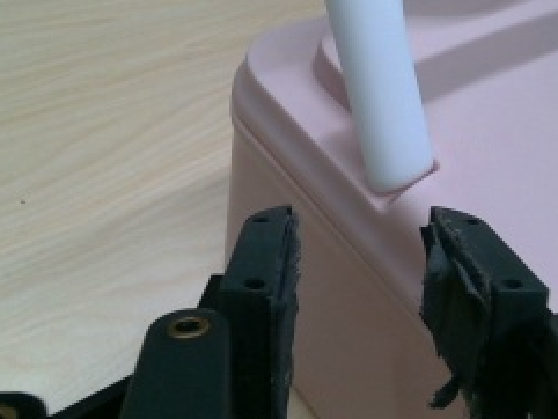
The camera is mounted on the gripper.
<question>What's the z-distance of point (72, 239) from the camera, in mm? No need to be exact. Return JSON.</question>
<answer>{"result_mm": 284}</answer>
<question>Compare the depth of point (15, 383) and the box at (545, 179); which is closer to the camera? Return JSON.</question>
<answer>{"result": "box at (545, 179)"}</answer>
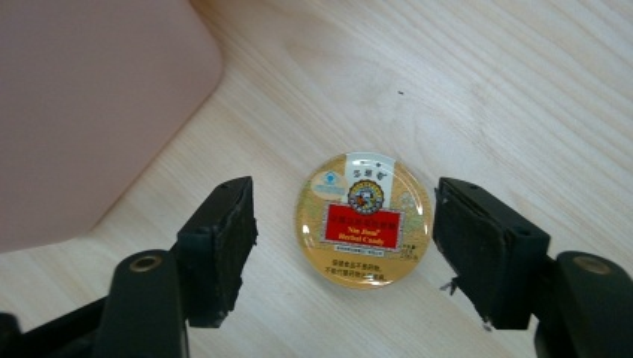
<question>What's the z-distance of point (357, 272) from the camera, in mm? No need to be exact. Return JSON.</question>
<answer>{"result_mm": 162}</answer>
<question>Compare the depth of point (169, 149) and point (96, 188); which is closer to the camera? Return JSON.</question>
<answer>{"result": "point (96, 188)"}</answer>
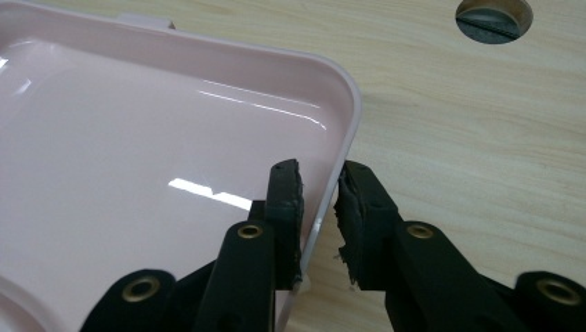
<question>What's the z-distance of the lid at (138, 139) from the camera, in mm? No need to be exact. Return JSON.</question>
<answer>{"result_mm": 173}</answer>
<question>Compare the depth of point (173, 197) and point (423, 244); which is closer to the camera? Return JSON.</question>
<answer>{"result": "point (423, 244)"}</answer>
